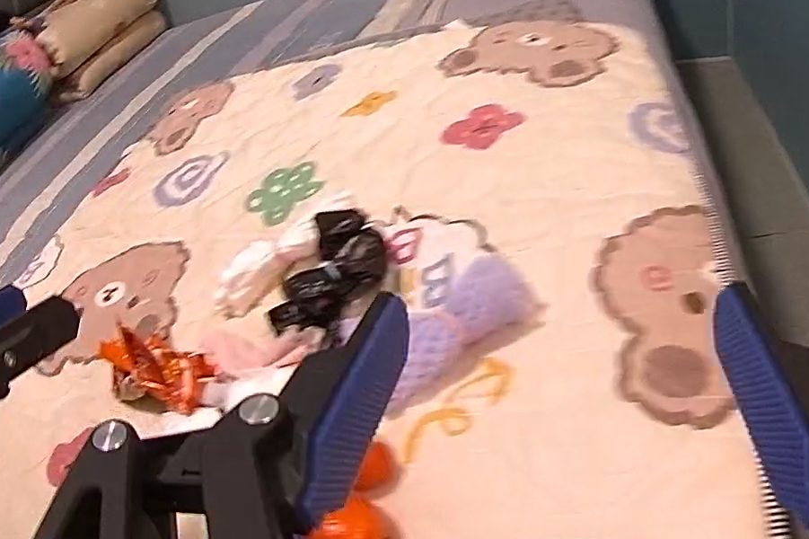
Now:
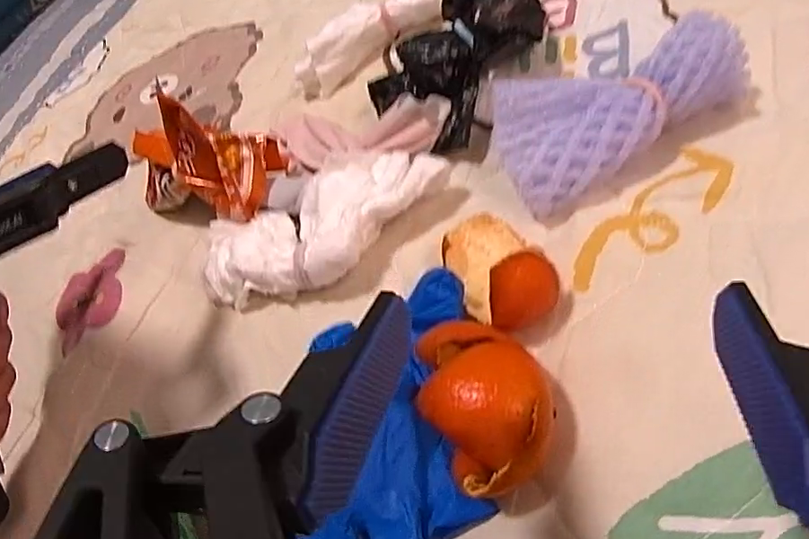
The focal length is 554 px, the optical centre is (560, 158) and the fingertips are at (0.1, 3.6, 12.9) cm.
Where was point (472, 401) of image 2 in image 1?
[336, 531]
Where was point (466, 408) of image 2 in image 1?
[333, 535]
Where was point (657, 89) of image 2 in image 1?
[455, 320]
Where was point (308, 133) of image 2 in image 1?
[228, 347]
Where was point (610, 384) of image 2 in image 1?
[425, 522]
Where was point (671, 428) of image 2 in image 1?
out of view
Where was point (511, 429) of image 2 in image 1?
out of view
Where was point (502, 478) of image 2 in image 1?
out of view
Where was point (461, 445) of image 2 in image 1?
out of view
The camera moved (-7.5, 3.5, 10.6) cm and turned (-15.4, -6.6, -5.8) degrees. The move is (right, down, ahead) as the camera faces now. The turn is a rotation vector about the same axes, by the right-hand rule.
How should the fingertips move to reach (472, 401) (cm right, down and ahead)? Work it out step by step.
In image 1: (336, 531)
Lens distortion: too large to triangulate
Depth by eye ~ 16.2 cm
Right of the camera ~ -2.8 cm
Down from the camera ~ 7.7 cm
Offset = (right, down, depth) - fingertips = (-2.8, 7.7, 16.2) - (0.1, 3.6, 12.9) = (-2.9, 4.1, 3.3) cm
Would the fingertips close on that exact spot? no
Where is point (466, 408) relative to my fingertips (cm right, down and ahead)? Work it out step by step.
In image 1: (333, 535)
Lens distortion: too large to triangulate
Depth by eye ~ 16.1 cm
Right of the camera ~ -3.0 cm
Down from the camera ~ 7.9 cm
Offset = (right, down, depth) - fingertips = (-3.0, 7.9, 16.1) - (0.1, 3.6, 12.9) = (-3.1, 4.3, 3.2) cm
Would the fingertips close on that exact spot? no
